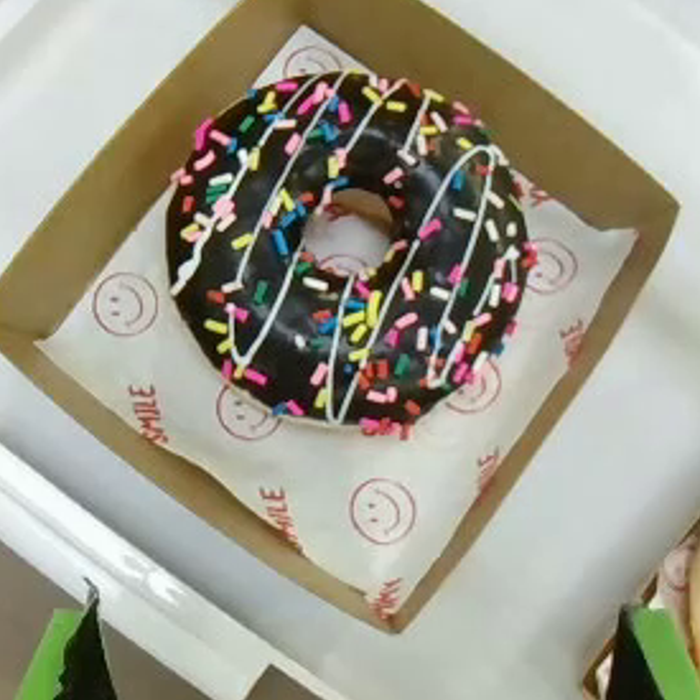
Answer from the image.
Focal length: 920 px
Would you say the sprinkled donut at column 334, row 347 is wider than 16 centimetres?
A. Yes B. No
=> B.
At what distance from the camera does the paper at column 370, row 505 appear?
A. 16.3 centimetres B. 32.4 centimetres C. 23.0 centimetres
=> C.
